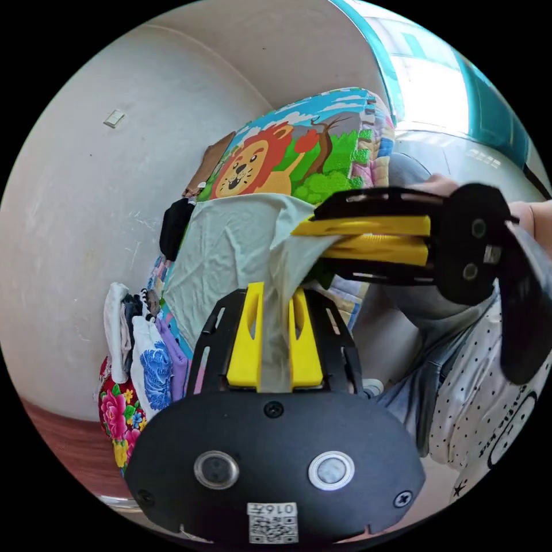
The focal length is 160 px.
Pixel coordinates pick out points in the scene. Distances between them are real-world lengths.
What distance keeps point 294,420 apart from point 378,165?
0.41m

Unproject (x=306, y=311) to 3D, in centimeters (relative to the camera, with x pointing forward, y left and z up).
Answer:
(9.3, -1.7, -1.7)

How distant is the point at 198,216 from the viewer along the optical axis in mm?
547

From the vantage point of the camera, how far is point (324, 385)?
0.197 ft

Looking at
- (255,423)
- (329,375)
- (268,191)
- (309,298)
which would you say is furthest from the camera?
(268,191)

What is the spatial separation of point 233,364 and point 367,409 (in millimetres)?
58

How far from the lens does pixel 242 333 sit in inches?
3.16

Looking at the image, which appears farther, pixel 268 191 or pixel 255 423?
pixel 268 191

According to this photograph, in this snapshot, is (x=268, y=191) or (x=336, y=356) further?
(x=268, y=191)

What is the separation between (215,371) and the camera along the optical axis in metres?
0.06

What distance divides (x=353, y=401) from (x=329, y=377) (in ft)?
0.05

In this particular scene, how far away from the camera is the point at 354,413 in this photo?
41 millimetres

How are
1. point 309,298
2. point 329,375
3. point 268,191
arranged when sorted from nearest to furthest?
point 329,375 < point 309,298 < point 268,191

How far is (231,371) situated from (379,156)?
17.40 inches

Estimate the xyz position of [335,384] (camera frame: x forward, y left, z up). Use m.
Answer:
(0.058, -0.024, -0.043)

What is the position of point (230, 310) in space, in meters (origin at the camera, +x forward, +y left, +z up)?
(0.093, 0.027, -0.017)

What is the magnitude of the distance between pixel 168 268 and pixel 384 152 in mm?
947

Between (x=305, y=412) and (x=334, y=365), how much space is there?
0.091 feet

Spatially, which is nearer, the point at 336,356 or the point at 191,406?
the point at 191,406

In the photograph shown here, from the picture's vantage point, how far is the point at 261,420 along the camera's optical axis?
0.04m

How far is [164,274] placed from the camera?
724 millimetres

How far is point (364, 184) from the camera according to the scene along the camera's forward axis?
0.829 feet

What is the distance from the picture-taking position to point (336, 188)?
278 mm
